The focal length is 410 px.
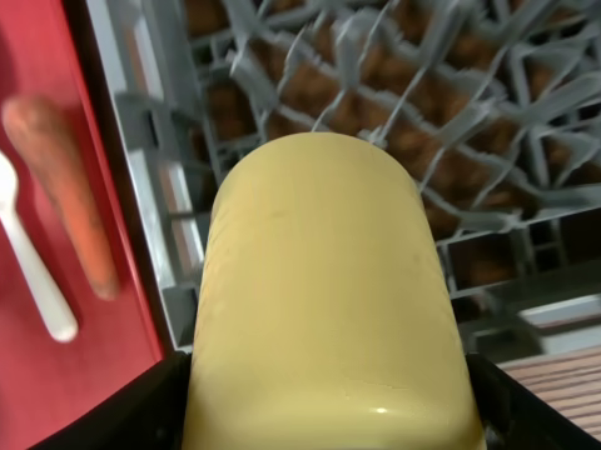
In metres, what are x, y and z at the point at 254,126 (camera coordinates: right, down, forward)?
(-0.030, -0.067, 0.278)

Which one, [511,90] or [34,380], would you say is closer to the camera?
[511,90]

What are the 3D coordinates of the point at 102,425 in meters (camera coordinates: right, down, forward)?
(-0.029, 0.030, 0.062)

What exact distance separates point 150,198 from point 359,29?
171 mm

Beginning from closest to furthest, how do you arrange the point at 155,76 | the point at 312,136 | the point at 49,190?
the point at 312,136 → the point at 155,76 → the point at 49,190

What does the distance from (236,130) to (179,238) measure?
0.105m

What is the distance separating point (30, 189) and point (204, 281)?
11.09 inches

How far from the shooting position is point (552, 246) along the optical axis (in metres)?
0.249

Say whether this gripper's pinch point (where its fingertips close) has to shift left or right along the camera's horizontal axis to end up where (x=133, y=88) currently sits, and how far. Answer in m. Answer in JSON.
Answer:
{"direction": "left", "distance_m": 0.086}

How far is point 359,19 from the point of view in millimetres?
257

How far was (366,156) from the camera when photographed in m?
0.108

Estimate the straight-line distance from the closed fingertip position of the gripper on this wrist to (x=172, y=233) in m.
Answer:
0.129

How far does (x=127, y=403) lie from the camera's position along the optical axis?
0.069 meters

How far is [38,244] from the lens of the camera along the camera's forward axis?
12.27 inches

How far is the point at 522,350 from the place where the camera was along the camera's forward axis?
17.7cm

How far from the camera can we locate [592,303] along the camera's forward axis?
19.1cm

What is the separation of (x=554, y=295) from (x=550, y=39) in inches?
6.28

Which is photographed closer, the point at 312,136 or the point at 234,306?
the point at 234,306

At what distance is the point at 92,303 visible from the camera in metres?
0.309

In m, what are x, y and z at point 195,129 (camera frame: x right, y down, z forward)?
(-0.067, -0.062, 0.267)

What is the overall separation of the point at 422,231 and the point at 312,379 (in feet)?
0.167

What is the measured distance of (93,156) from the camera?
11.62 inches

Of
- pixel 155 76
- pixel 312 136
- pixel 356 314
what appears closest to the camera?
pixel 356 314

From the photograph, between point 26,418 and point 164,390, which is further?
point 26,418

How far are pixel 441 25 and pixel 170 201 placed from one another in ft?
0.640

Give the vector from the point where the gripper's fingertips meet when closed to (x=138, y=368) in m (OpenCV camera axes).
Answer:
(-0.124, 0.071, 0.211)

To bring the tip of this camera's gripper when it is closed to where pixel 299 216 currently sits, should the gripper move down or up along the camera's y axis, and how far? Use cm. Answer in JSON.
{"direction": "up", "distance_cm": 3.6}
